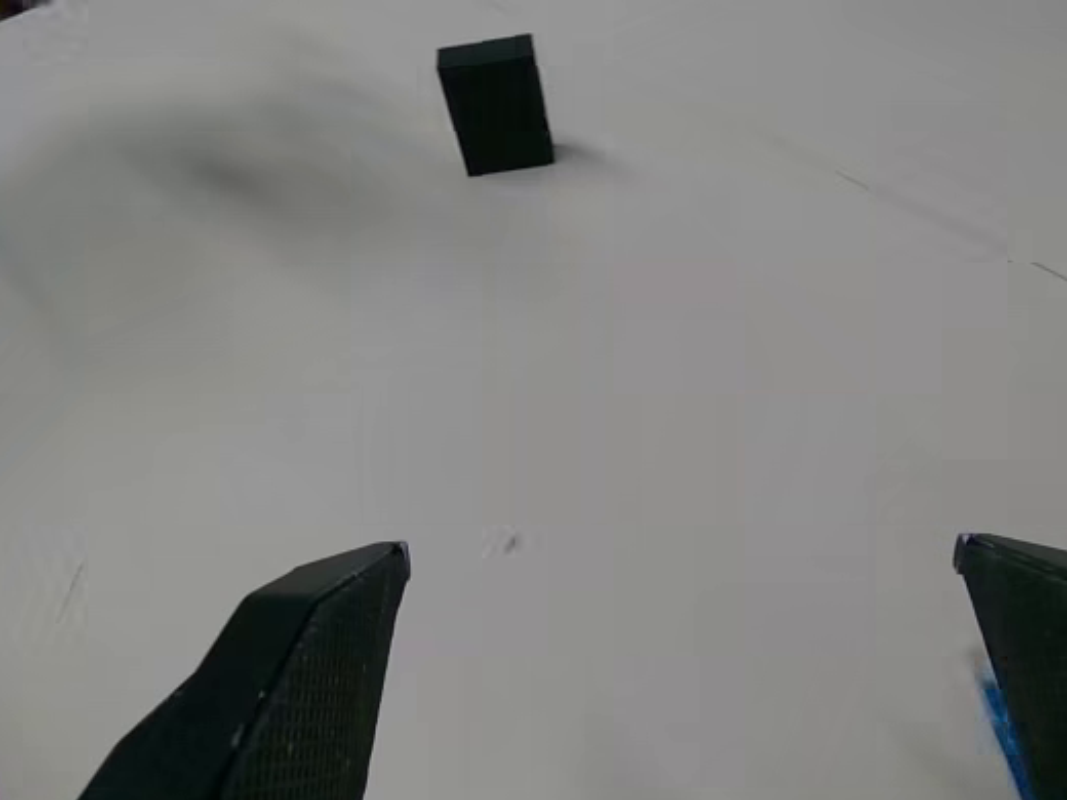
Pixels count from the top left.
**Question:** Can you estimate how wide the small black box @ (487, 81) actually is?
**Answer:** Approx. 44 millimetres.

